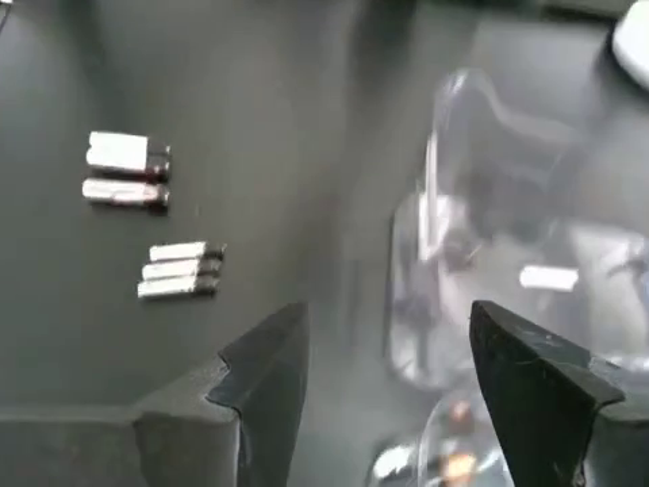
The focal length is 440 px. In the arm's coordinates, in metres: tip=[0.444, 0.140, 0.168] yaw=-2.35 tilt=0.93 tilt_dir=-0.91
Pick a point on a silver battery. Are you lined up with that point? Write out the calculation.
Silver battery: pixel (192, 265)
Where the gripper would land if lowered straight down: (314, 432)
Offset right in the picture: about -0.083 m
Offset up in the picture: about 0.094 m
Picture right, in the arm's axes = (cos(yaw), sin(yaw)) = (cos(-2.35), sin(-2.35)) = (-0.703, -0.711)
Picture up, in the arm's axes = (-sin(yaw), cos(yaw)) = (0.711, -0.703)
Move = offset right * picture right + offset up * picture up = -0.083 * (-0.703, -0.711) + 0.094 * (0.711, -0.703) = (0.125, -0.007) m
Target = tip + move = (0.444, 0.140) + (0.125, -0.007) = (0.569, 0.133) m
Length of the move = sqrt(0.125^2 + (-0.007)^2) = 0.125 m
Lined up (within 0.02 m)? 0.125 >= 0.02, so no
